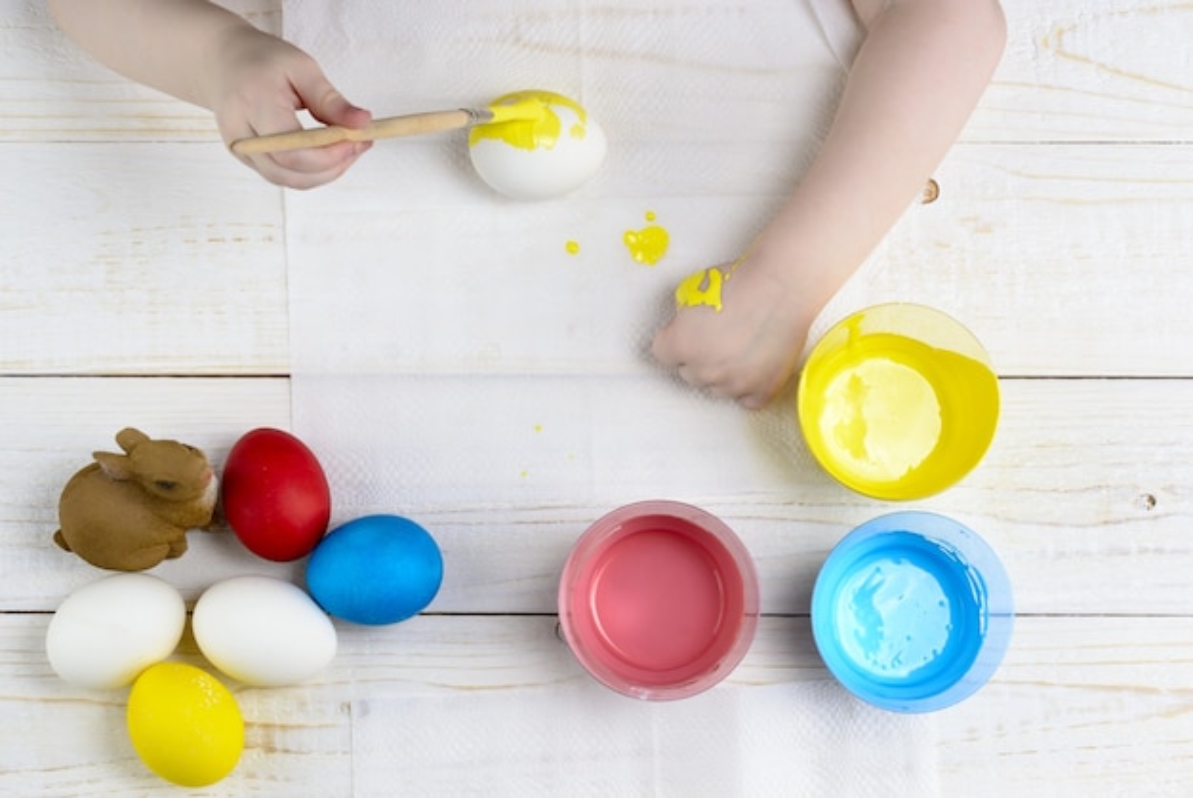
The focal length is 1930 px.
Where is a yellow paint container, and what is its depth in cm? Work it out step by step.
Position in the image: (898, 400)
Opposite edges: (799, 406), (997, 397)
Apparent span = √((997 − 799)² + (406 − 397)²) = 198 px
Real span ≈ 8.1 cm
Depth = focal length × real span ÷ apparent span = 1930 × 8.1 ÷ 198 = 79.0 cm
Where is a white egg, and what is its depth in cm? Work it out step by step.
Position in the image: (263, 631)
Opposite edges: (195, 612), (334, 652)
Apparent span = √((334 − 195)² + (652 − 612)²) = 145 px
Real span ≈ 5.7 cm
Depth = focal length × real span ÷ apparent span = 1930 × 5.7 ÷ 145 = 75.9 cm
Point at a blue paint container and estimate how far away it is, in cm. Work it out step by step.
Position in the image: (911, 612)
Opposite edges: (812, 602), (1012, 621)
Apparent span = √((1012 − 812)² + (621 − 602)²) = 201 px
Real span ≈ 8.2 cm
Depth = focal length × real span ÷ apparent span = 1930 × 8.2 ÷ 201 = 78.7 cm
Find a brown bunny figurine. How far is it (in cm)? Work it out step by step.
Position in the image: (136, 503)
Opposite edges: (58, 543), (210, 465)
Apparent span = √((210 − 58)² + (543 − 465)²) = 171 px
Real span ≈ 6.7 cm
Depth = focal length × real span ÷ apparent span = 1930 × 6.7 ÷ 171 = 75.6 cm
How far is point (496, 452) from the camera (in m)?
0.81
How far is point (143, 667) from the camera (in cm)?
77.2
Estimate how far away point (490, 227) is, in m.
0.81
